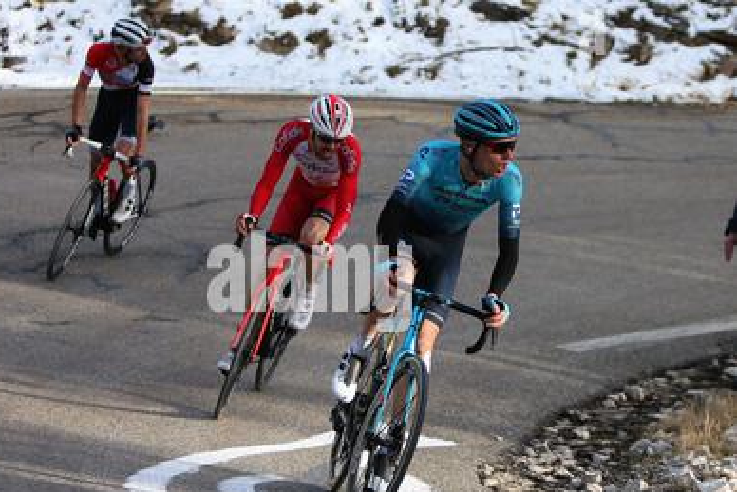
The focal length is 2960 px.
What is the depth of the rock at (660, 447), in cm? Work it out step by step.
Edges: (644, 447), (673, 447)
True size: about 17.1 cm
Size in pixels = 673 - 644 = 29 px
Distance from the camera = focal length * true size / size in pixels = 2960 * 17.1 / 29 = 1745.4 cm
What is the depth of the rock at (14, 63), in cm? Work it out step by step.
Edges: (1, 61), (26, 61)
True size: about 33.8 cm
Size in pixels = 26 - 1 = 25 px
Distance from the camera = focal length * true size / size in pixels = 2960 * 33.8 / 25 = 4001.9 cm
